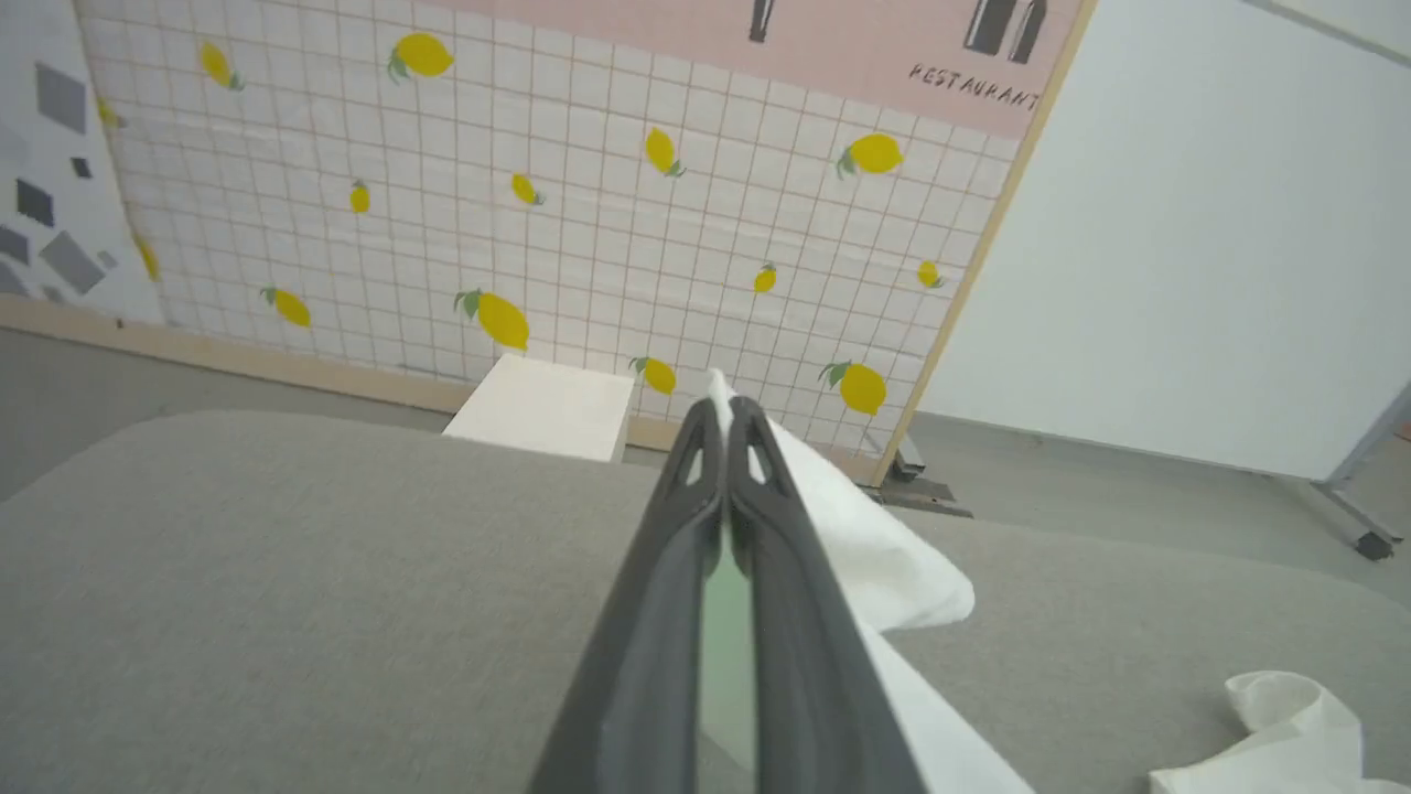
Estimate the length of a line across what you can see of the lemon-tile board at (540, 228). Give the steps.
True span ≈ 125.1 cm
Edge pixels: (138, 228), (981, 228)
Span in pixels = 981 - 138 = 843 px
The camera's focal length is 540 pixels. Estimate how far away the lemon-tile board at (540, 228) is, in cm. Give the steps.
Depth = focal length * true span / span in pixels = 540 * 125.1 / 843 = 80.1 cm
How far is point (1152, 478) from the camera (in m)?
1.197
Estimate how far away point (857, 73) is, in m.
0.666
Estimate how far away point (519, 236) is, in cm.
77.5
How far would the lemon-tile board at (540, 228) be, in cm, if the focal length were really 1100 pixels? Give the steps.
Depth = focal length * true span / span in pixels = 1100 * 125.1 / 843 = 163.2 cm
